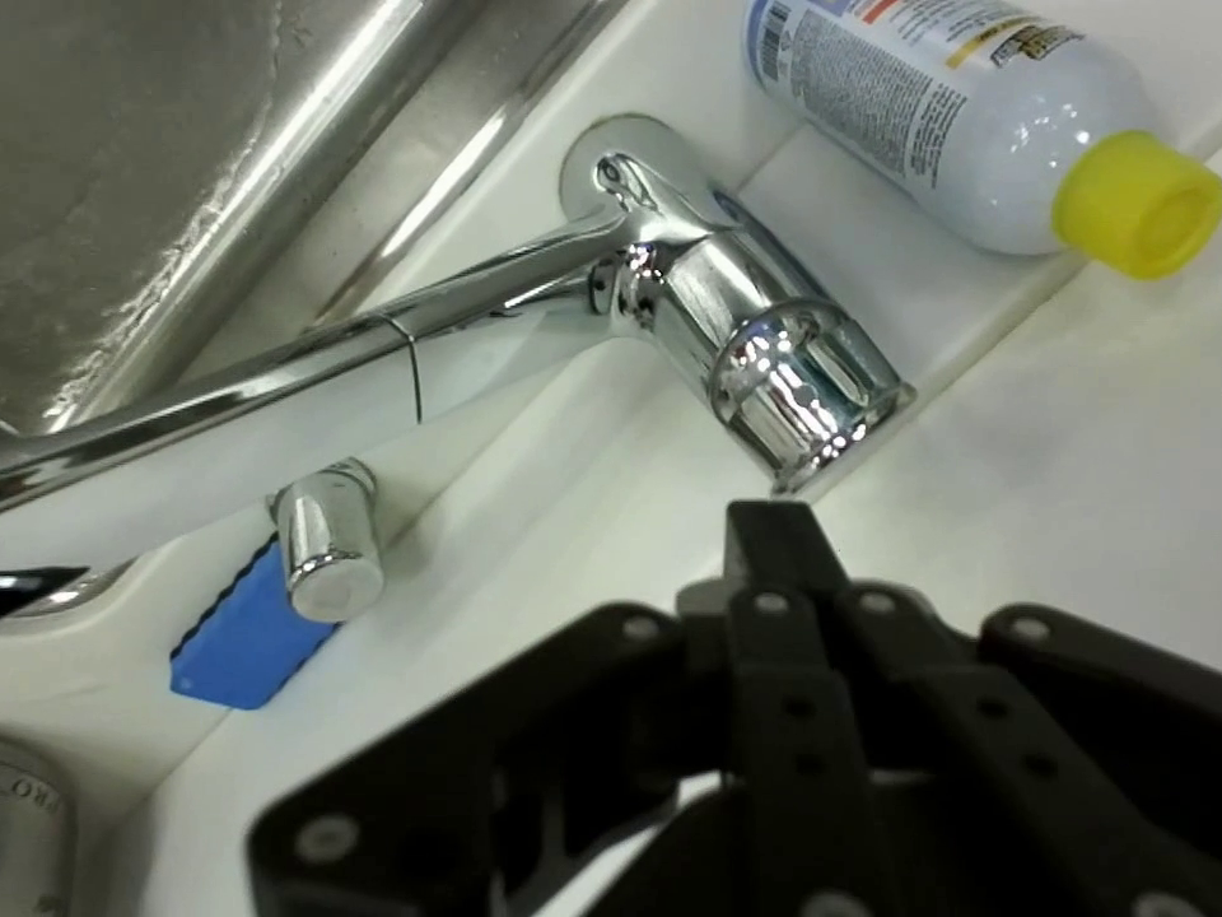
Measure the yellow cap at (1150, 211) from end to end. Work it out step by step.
Physical span ≈ 4.0 cm
Edge pixels: (1073, 168), (1206, 243)
Span in the image = √((1206 - 1073)² + (243 - 168)²) = 153 px
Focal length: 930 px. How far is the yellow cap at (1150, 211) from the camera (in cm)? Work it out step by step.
Depth = focal length × physical span / span in the image = 930 × 4.0 / 153 = 24.3 cm
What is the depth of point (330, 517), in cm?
42.0
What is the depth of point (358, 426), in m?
0.28
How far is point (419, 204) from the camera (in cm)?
40.6
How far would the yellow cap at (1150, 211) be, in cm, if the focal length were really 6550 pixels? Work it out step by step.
Depth = focal length × physical span / span in the image = 6550 × 4.0 / 153 = 171.2 cm
